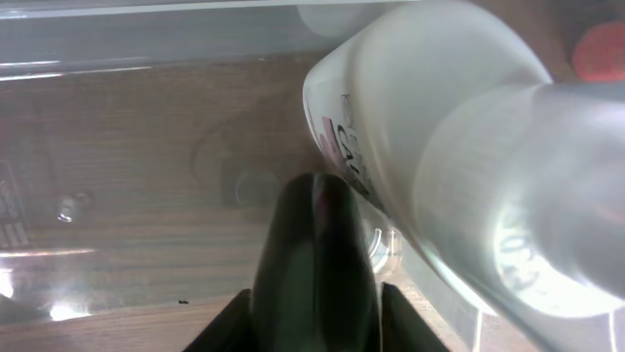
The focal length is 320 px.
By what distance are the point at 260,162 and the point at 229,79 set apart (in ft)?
0.123

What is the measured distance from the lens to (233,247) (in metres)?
0.153

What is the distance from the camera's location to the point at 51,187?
137 millimetres

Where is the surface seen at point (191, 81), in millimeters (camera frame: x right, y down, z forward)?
(-49, -38, 130)

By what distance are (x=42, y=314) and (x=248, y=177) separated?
124mm

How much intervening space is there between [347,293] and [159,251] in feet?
0.365

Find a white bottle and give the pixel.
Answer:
(421,127)

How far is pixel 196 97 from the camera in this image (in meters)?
0.132

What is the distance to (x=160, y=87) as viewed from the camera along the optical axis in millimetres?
130

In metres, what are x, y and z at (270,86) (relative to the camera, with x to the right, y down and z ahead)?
(-0.017, -0.037, 0.134)

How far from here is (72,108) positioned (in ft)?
0.424

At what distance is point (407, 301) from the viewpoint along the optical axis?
7.4 centimetres

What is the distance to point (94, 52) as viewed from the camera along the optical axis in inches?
4.90

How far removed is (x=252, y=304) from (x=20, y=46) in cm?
13.6

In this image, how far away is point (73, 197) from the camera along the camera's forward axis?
0.458ft

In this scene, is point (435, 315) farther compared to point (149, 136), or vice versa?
point (435, 315)

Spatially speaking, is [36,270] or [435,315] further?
[435,315]

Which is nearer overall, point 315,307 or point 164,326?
point 315,307
